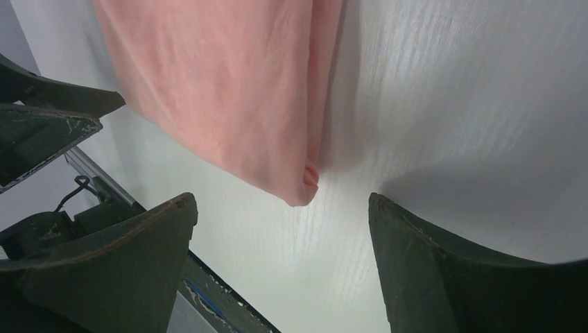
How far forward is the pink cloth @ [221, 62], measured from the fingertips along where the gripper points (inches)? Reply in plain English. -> Only counting the approach direction, the pink cloth @ [221, 62] is forward of the fingertip plane by 2.3 in.
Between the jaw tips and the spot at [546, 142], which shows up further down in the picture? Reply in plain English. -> The jaw tips are further down in the picture.
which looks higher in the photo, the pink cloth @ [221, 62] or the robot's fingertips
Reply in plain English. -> The pink cloth @ [221, 62] is higher in the photo.
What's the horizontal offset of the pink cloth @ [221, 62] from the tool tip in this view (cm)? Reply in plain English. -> Relative to the jaws, the side-to-side position of the pink cloth @ [221, 62] is 3.0 cm to the left.
